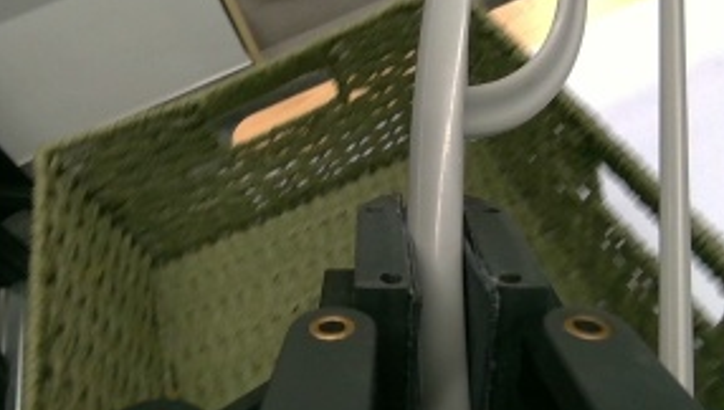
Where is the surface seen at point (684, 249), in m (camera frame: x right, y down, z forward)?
(0.103, 0.014, 0.172)

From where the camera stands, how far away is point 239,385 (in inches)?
12.39

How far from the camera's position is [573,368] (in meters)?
0.064

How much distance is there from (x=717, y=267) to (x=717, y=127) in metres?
0.222

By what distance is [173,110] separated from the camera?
321 millimetres

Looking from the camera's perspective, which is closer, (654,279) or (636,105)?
(654,279)

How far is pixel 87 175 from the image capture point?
0.327 meters

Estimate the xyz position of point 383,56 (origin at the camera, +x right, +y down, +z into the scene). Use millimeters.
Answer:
(14, -92, 343)

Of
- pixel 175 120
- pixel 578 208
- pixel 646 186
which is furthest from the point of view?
pixel 175 120

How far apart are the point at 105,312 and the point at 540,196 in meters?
0.253

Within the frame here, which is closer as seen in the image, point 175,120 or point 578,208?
point 578,208

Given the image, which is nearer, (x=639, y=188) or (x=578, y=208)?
(x=639, y=188)

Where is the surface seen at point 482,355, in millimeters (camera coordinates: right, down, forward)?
(18, 22, 81)

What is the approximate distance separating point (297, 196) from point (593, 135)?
8.35 inches

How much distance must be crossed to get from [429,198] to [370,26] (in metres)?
0.255

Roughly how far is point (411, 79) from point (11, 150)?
1374mm

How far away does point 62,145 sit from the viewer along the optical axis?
312 millimetres

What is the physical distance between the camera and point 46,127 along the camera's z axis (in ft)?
4.558

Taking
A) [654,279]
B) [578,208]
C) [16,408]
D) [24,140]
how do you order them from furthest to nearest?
[24,140]
[16,408]
[578,208]
[654,279]

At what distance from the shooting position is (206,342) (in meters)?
0.339

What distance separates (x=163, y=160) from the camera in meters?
0.339

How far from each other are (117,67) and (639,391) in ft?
4.883

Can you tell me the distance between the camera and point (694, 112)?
36.9 cm
